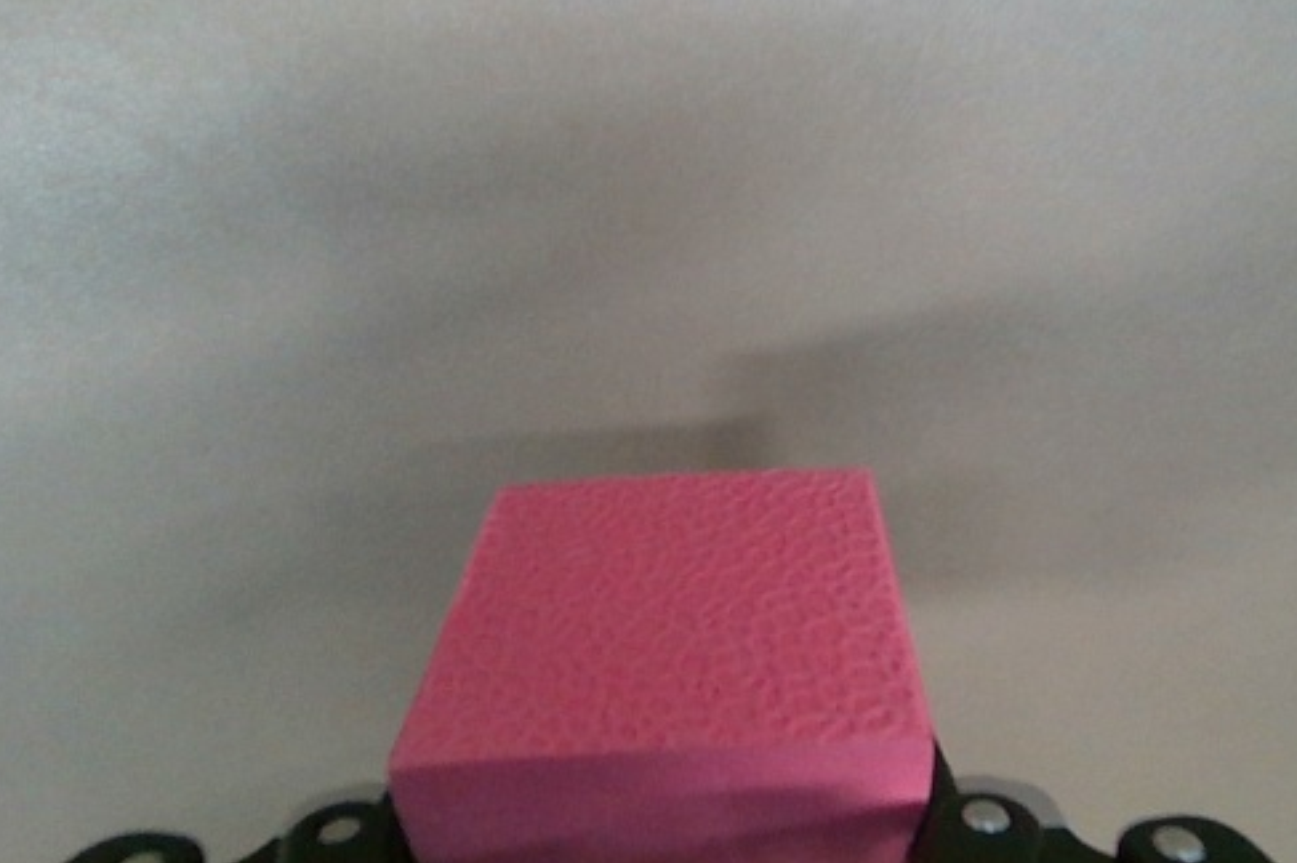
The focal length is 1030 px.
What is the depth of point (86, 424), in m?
0.212
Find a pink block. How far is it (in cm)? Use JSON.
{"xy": [664, 755], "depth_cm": 10.8}
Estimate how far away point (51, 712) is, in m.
0.237
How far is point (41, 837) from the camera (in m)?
0.249
